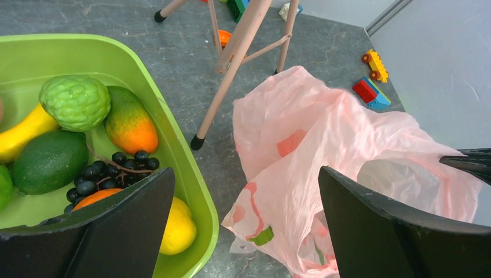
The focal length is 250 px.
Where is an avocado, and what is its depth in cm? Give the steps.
Location: (50, 162)
Endpoints: (44, 133), (55, 189)
Size in pixels = sqrt((55 - 44)^2 + (189 - 133)^2) = 57 px
Real size ≈ 6.9 cm
Depth = focal length * real size / size in pixels = 250 * 6.9 / 57 = 30.3 cm
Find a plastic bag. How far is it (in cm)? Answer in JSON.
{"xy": [352, 139], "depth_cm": 20.8}
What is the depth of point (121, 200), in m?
0.09
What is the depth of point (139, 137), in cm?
34.9
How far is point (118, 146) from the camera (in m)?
0.35
